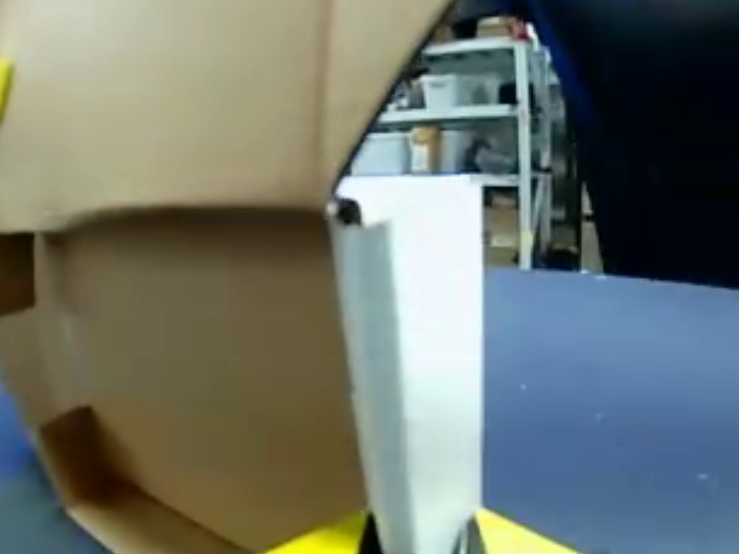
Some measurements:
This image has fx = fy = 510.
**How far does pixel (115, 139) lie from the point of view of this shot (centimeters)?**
8.9 cm

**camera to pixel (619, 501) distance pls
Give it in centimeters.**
18.2 cm

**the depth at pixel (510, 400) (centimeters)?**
28.0 cm

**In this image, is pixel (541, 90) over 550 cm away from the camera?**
no

